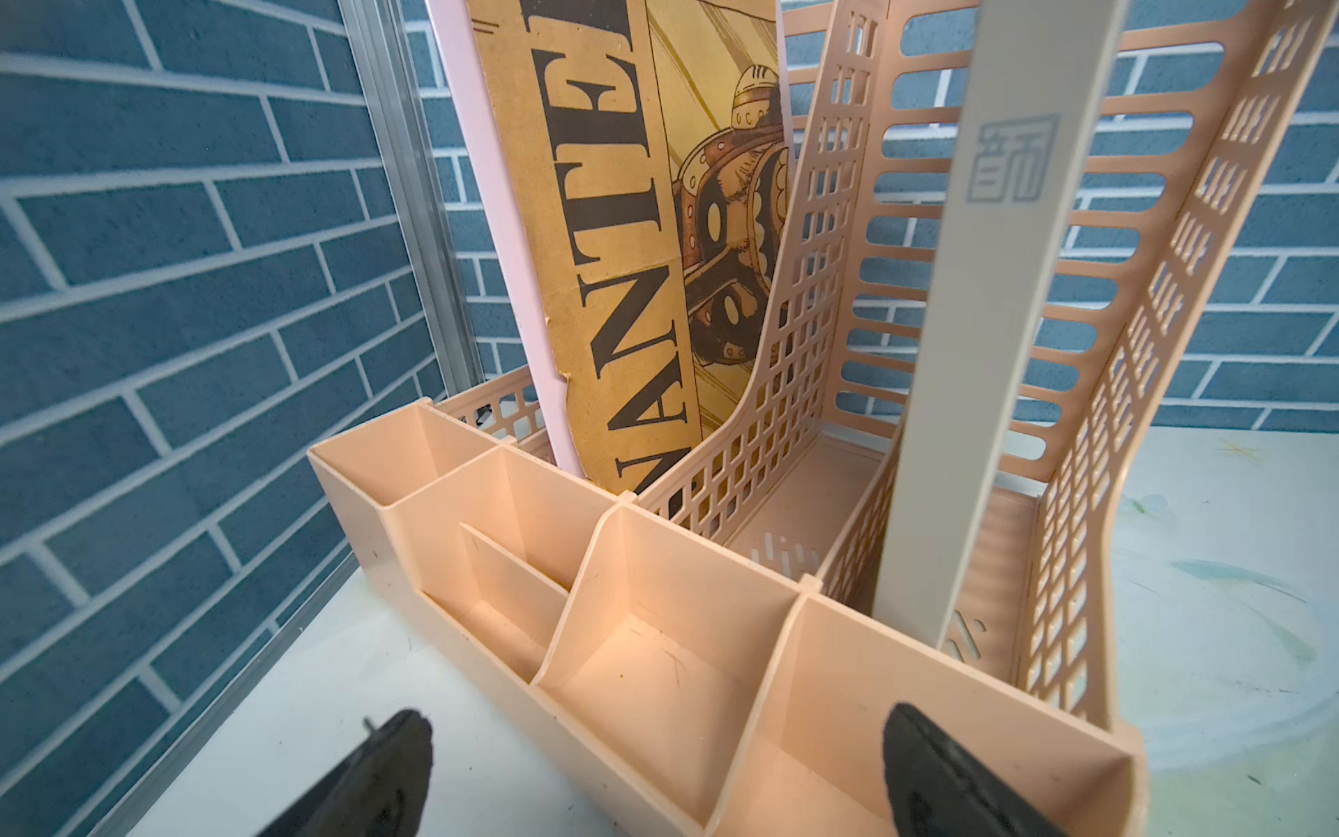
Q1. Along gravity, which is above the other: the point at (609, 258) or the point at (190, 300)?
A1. It's the point at (609, 258).

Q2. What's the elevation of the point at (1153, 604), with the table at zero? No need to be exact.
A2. It's 0 inches up.

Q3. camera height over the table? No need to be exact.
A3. The camera is at 9 inches.

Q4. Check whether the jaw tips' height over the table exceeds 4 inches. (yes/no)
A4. Yes

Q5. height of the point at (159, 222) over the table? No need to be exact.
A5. Its height is 7 inches.

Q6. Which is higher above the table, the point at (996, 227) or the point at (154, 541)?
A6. The point at (996, 227) is higher.

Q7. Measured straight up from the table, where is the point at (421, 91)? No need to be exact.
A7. It's 10 inches up.

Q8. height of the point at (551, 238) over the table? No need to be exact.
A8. It's 7 inches up.

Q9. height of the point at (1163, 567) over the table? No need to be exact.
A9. It's 0 inches up.

